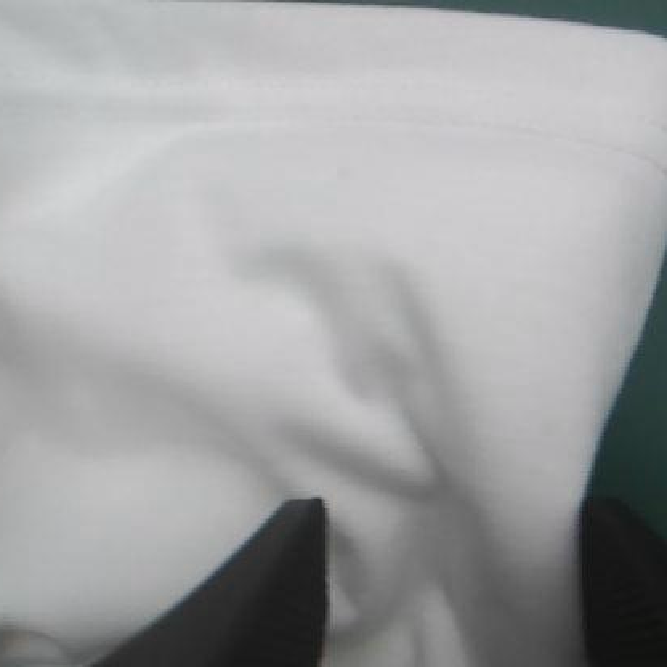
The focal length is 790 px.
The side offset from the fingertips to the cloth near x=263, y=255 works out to 0.036 meters left.
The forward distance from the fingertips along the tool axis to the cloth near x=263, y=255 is 0.051 meters.
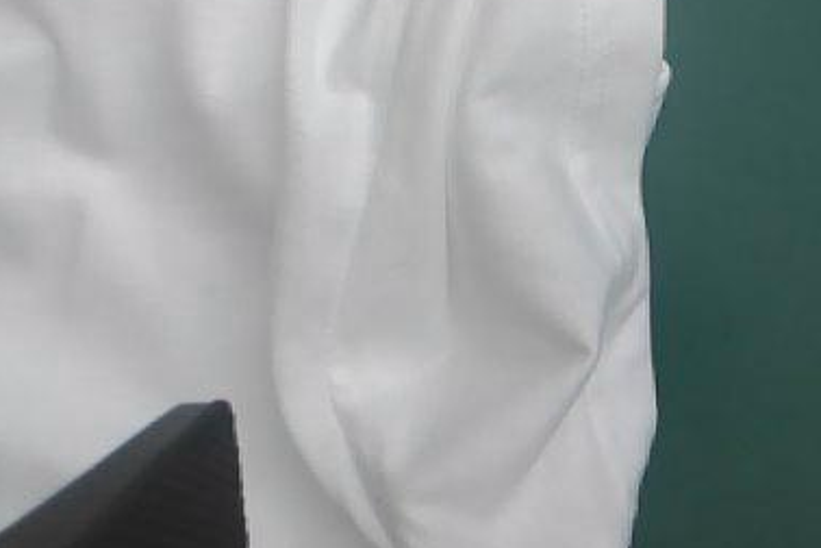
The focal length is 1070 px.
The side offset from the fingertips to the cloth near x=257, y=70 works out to 0.073 meters left.
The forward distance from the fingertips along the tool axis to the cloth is 0.157 meters.
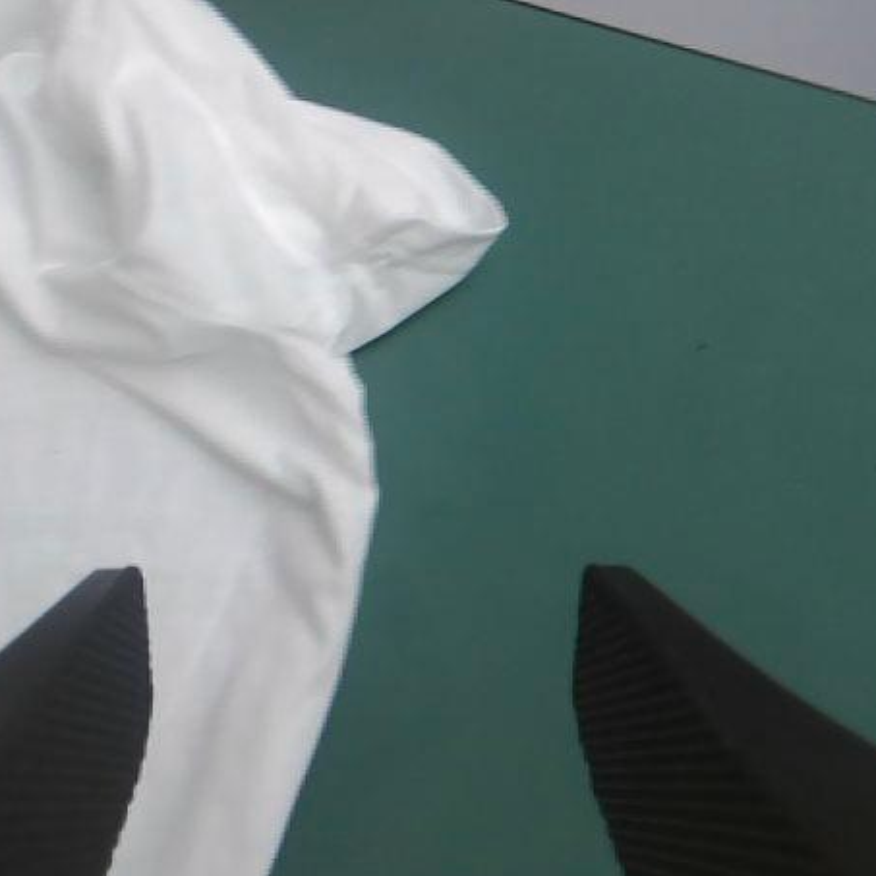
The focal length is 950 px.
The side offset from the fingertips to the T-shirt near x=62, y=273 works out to 0.113 meters left.
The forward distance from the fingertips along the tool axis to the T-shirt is 0.262 meters.
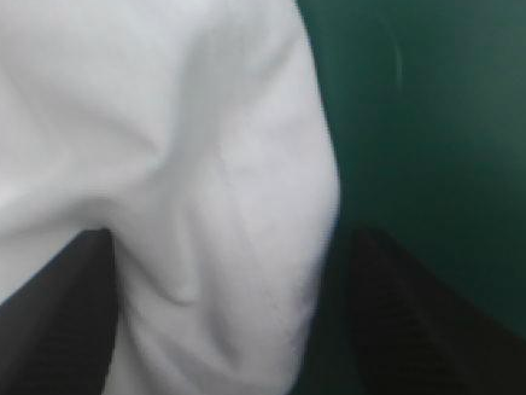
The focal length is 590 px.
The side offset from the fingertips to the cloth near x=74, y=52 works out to 0.027 meters left.
